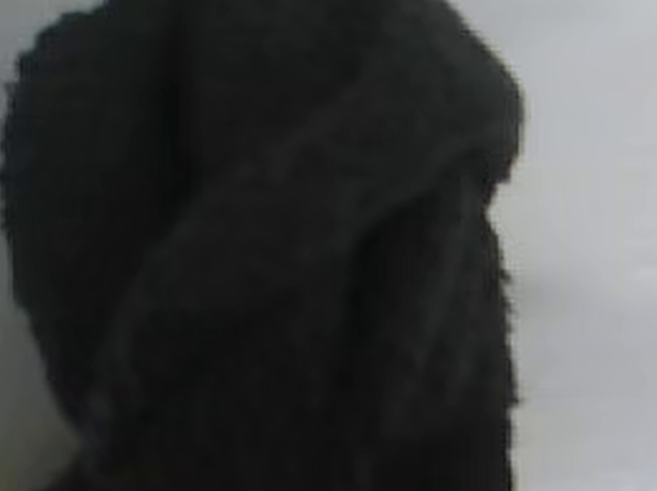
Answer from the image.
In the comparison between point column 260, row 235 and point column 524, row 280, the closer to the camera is point column 260, row 235.
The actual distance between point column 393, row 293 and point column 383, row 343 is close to 0.4 cm.
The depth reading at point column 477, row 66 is 10.0 cm.
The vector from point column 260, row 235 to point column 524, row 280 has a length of 5.0 cm.
